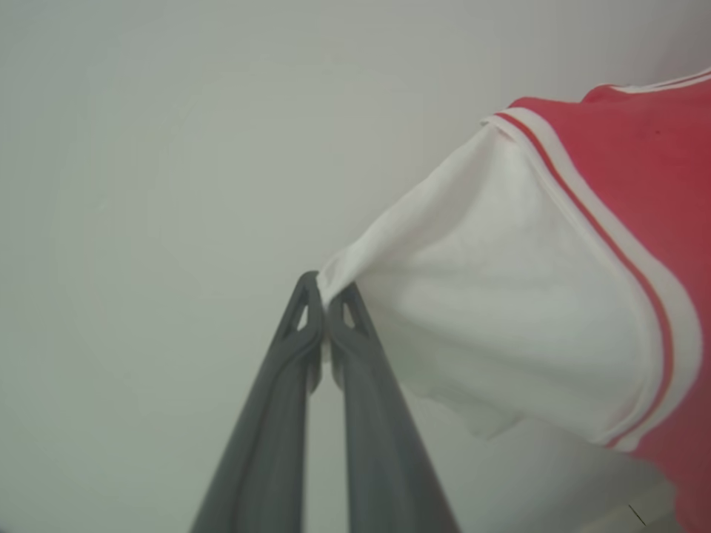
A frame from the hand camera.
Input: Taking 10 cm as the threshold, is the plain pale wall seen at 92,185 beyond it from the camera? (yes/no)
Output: yes
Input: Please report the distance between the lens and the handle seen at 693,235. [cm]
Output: not found
